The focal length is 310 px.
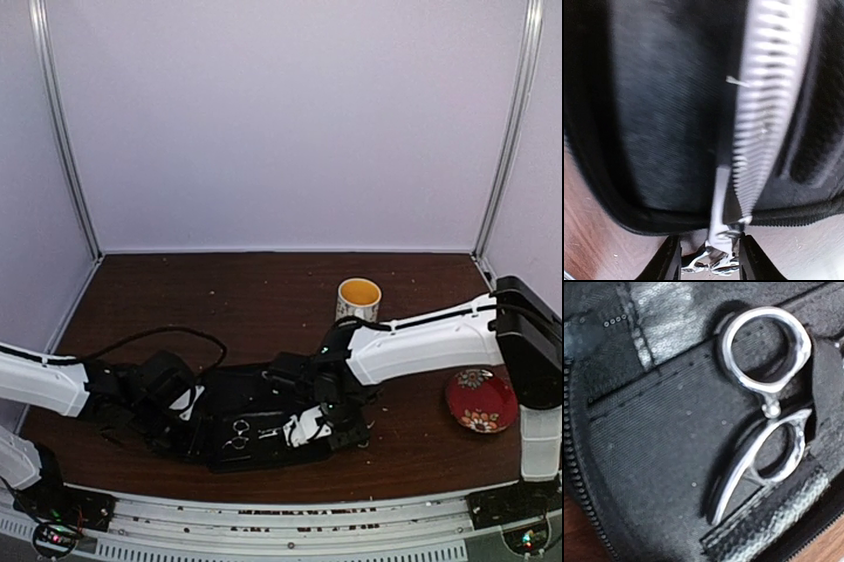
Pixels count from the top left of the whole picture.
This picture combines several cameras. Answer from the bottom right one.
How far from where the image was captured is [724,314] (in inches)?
3.30

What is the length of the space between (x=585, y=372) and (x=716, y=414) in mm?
39

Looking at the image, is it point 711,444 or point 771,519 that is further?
point 771,519

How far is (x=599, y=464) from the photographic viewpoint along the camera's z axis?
0.08 meters

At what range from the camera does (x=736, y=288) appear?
0.276 ft

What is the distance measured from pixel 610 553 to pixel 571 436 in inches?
1.46

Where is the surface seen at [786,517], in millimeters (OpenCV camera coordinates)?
(33, 37, 115)

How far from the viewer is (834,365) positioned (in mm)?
109

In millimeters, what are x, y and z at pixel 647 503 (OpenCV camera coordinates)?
(-16, 23, 86)

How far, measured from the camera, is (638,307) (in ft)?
0.23

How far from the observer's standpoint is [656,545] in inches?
3.60

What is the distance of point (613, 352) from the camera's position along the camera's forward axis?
71mm

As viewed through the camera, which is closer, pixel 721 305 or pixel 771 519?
pixel 721 305

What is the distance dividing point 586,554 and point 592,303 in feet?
0.23

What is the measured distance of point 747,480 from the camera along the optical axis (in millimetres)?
102

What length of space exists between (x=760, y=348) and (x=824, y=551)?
12.4 cm

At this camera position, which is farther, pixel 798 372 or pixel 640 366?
pixel 798 372

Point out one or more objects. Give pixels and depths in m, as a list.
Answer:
- strap (825,381): 0.107 m
